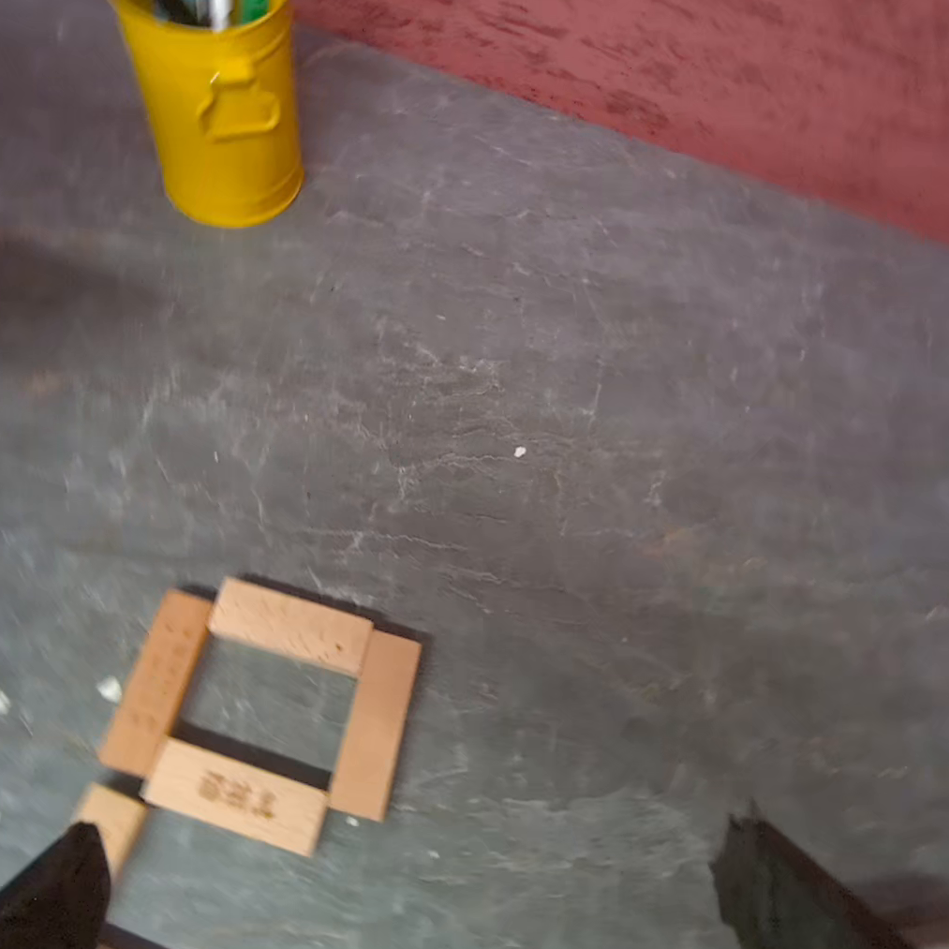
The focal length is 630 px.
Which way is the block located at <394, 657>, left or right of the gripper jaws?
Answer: left
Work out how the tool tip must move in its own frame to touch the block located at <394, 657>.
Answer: 1.1 cm left / 10.4 cm down / 17.5 cm forward
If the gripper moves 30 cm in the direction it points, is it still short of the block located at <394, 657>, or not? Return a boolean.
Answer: false
